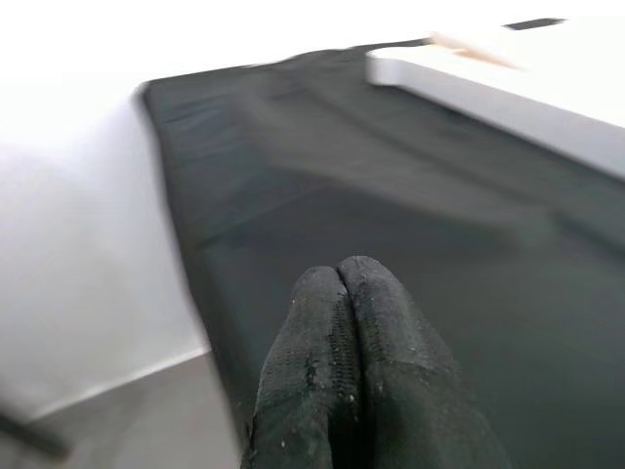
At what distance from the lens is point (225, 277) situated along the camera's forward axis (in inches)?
8.90

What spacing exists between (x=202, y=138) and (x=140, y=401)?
768 mm

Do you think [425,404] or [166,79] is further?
[166,79]

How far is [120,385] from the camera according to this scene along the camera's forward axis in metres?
0.93

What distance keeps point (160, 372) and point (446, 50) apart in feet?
3.03

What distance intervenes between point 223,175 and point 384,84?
29.0 centimetres

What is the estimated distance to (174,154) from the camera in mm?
361

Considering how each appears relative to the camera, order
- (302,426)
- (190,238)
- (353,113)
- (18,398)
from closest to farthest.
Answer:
1. (302,426)
2. (190,238)
3. (353,113)
4. (18,398)

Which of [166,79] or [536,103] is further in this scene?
[166,79]

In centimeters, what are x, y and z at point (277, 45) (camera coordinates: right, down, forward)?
(-6.8, -30.4, 63.1)

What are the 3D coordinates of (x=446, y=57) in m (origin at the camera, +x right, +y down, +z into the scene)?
(0.153, -0.215, 0.475)

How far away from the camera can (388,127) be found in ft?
1.34

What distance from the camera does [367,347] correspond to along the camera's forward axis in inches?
2.58

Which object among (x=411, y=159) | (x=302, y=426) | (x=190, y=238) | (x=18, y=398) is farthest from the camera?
(x=18, y=398)

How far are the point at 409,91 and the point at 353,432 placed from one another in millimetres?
494

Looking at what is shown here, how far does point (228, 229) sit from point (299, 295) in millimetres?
189

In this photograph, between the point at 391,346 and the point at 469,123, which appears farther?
the point at 469,123

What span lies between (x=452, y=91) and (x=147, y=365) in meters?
0.85

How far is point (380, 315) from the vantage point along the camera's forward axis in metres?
0.07

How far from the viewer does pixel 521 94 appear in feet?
1.20

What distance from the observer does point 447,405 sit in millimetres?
57

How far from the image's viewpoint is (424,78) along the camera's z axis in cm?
46.8

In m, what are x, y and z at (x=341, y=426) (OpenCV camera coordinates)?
(0.003, 0.028, 0.058)
